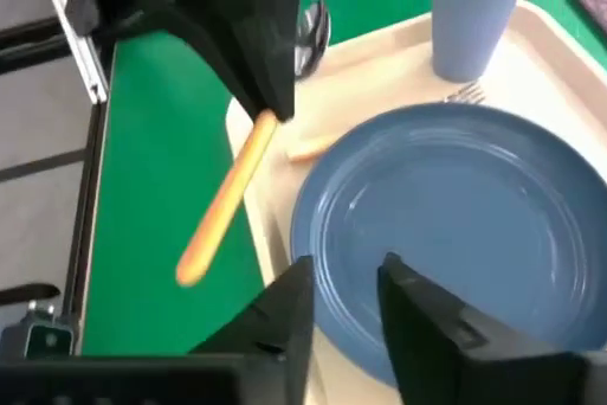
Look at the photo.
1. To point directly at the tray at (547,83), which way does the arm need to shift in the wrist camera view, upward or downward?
Up.
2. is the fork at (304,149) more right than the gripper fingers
No.
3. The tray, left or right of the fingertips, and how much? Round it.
22 cm right.
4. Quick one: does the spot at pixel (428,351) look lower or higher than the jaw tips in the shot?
Lower.
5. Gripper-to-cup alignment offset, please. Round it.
12 cm right, 9 cm up.
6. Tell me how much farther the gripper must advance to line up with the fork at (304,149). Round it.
28 cm.
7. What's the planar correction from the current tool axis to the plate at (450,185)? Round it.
11 cm right, 4 cm down.
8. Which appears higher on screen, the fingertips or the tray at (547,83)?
The tray at (547,83).
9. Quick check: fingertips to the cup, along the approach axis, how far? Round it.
27 cm.
